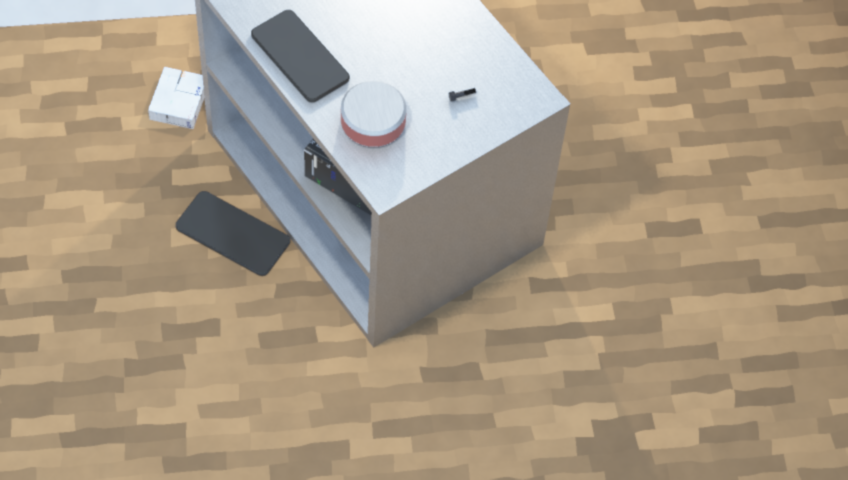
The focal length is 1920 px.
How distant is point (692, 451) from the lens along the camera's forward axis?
269.6 cm

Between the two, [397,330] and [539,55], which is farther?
[539,55]

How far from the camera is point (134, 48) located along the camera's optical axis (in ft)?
9.84

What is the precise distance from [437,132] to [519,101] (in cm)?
12.0

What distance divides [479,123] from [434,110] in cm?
6.2

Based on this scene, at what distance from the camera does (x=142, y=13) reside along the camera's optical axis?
385.8 cm

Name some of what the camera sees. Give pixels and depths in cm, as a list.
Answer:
- can (373,113): 246.9 cm

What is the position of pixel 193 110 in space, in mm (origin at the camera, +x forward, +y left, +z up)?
(2914, 349, 196)

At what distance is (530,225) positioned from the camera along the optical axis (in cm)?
276.6

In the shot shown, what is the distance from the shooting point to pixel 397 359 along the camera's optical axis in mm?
2749

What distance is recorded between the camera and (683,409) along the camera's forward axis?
272.8cm

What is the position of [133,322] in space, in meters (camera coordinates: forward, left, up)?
(2.761, 0.417, -0.118)

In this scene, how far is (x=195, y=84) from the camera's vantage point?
9.639ft

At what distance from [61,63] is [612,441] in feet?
3.39

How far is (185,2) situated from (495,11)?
3.323ft

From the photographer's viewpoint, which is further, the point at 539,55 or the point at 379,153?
the point at 539,55

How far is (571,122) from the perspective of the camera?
9.725 feet

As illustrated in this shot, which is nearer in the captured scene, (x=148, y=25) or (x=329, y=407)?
(x=329, y=407)
